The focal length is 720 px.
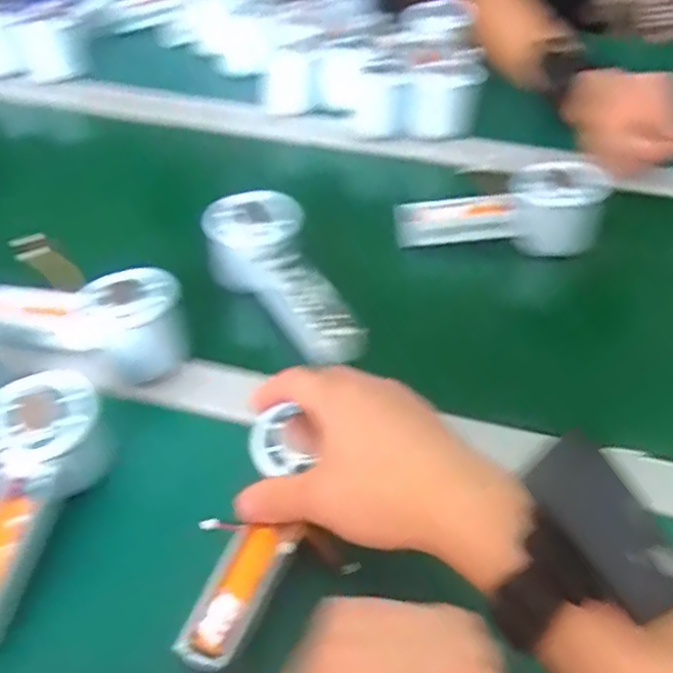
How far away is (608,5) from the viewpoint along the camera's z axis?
97.8 cm

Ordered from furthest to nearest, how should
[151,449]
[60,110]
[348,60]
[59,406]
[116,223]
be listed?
[116,223] > [60,110] > [348,60] > [151,449] > [59,406]

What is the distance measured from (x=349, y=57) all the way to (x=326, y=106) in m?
0.058

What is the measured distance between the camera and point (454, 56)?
30.56 inches

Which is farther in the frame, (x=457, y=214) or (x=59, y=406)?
(x=457, y=214)

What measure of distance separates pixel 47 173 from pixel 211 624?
0.762 m

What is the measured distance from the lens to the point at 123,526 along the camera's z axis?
1.483ft

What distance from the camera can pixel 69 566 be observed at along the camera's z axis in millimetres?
443

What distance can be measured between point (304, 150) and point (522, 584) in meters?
0.593

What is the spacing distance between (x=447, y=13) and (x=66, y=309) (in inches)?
22.28

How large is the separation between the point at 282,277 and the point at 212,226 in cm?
6.8

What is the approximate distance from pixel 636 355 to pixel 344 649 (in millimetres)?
555

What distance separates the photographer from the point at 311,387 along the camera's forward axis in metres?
0.397

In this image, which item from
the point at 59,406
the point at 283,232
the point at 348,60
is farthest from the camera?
the point at 348,60

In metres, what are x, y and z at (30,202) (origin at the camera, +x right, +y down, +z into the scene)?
(-0.435, -0.191, 1.014)

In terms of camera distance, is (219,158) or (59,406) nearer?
(59,406)

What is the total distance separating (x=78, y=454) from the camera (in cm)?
43.3

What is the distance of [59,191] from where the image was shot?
0.980m

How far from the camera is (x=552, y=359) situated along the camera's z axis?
717 mm

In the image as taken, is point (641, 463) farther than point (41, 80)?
No

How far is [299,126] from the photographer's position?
776 mm

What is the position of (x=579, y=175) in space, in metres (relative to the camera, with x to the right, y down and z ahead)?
(0.208, -0.138, 0.613)

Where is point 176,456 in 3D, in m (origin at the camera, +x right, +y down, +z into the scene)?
(-0.104, 0.078, 0.466)
